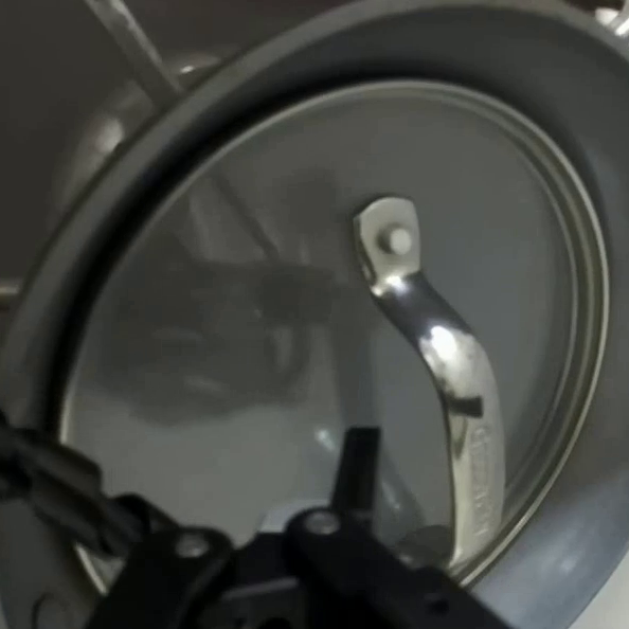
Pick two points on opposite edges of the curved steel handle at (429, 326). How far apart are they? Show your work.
Real size ≈ 9.4 cm
Edges: (394, 197), (489, 541)
Size in the image = √((489 − 394)² + (541 − 197)²) = 357 px
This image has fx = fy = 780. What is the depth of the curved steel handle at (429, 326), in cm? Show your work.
Distance from the camera = focal length × real size / size in the image = 780 × 9.4 / 357 = 20.5 cm
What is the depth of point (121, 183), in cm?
13.8
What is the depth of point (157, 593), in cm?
10.0
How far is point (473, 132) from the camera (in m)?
0.19
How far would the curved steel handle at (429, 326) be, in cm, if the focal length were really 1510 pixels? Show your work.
Distance from the camera = focal length × real size / size in the image = 1510 × 9.4 / 357 = 39.8 cm
